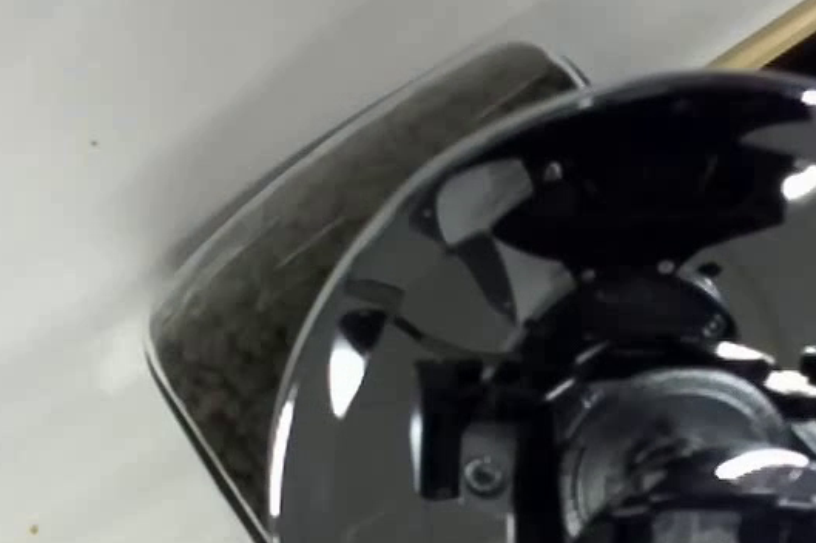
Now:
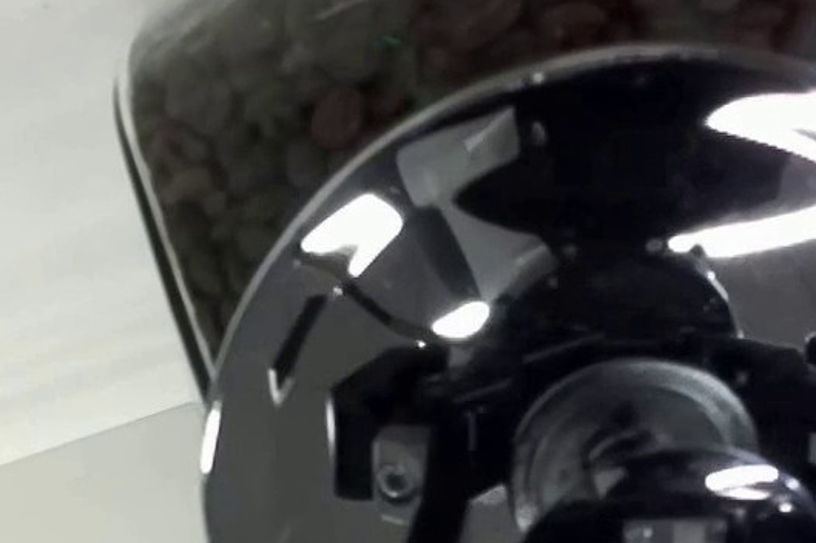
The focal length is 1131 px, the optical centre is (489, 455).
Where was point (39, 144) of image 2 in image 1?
[85, 406]
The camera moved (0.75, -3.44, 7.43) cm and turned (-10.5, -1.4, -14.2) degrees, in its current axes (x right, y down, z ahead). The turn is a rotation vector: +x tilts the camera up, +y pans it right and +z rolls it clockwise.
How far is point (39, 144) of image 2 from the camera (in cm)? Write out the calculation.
Match in image 1: (85, 406)
Lens distortion: small
Without the rotation = (85, 406) rotated by (10.5, 1.4, 14.2) degrees = (154, 100)
Parallax in x = 154 - 39 = 115 px
Pixels from centre = 154 - 489 = -335 px
Depth = (focal length * move right - pixels from centre * move ahead) / parallax = (1131 * 0.75 - (-335) * 7.43) / 115 = (848.25 - (-2489.05)) / 115 = 3337.3 / 115 = 29.0 cm
